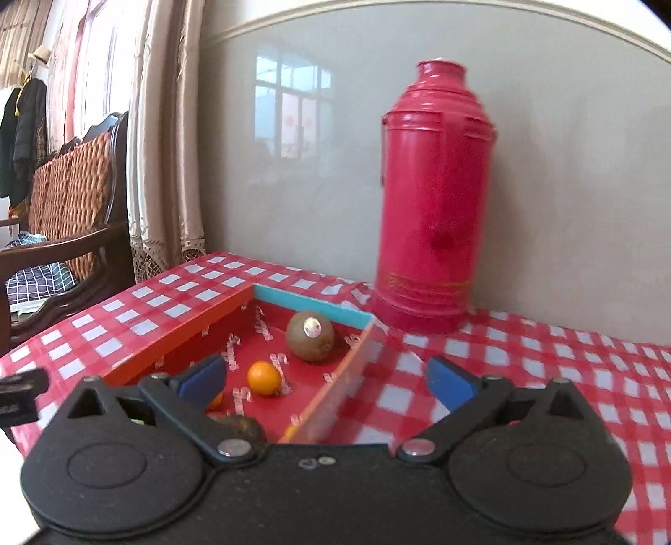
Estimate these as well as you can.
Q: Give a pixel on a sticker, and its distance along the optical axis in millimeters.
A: 312,325, 343 millimeters
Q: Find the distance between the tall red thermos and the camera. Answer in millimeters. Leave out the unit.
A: 344
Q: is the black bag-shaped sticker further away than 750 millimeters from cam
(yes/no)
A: not in the image
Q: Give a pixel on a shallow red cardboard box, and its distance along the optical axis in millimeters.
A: 176,336, 302 millimeters
